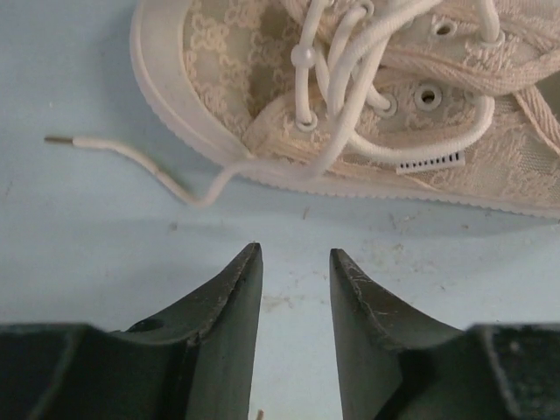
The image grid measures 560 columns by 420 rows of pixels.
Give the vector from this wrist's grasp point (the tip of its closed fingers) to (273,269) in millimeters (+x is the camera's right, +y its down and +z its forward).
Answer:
(-8, 15, 65)

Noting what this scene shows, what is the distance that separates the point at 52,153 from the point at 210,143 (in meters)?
0.123

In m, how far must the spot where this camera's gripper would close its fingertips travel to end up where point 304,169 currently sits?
0.035

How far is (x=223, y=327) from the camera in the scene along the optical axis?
8.5cm

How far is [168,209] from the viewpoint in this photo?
22.0 centimetres

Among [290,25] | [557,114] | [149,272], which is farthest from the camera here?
[149,272]

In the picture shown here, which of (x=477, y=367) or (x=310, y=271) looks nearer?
(x=477, y=367)

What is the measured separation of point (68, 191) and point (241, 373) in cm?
17.5

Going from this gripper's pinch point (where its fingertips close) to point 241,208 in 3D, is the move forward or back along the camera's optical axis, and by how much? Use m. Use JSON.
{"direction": "forward", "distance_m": 0.063}

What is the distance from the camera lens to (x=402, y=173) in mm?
144

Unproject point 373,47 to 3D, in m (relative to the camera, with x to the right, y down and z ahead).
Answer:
(0.027, -0.046, 0.105)

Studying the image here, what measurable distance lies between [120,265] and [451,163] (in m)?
0.192

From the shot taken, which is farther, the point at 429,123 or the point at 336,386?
the point at 336,386

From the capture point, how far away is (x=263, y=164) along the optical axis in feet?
0.535

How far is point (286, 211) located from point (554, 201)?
0.404 ft

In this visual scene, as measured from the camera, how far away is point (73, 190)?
0.229m

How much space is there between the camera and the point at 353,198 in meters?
0.200

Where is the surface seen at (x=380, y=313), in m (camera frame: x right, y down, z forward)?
(0.022, 0.023, 0.082)

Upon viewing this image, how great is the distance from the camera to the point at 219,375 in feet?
0.264

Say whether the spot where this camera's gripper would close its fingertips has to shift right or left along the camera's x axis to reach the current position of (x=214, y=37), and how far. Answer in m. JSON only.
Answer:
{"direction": "left", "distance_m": 0.032}

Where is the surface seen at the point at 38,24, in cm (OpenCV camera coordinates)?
(-13.7, -10.5, 21.9)

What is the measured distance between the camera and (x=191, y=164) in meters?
0.214

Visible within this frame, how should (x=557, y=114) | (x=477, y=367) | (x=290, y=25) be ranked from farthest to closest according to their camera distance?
(x=290, y=25), (x=557, y=114), (x=477, y=367)

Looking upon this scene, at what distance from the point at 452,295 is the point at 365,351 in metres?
0.144

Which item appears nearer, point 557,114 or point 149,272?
point 557,114

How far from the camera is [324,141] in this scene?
0.151m

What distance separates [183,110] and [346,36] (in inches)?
2.87
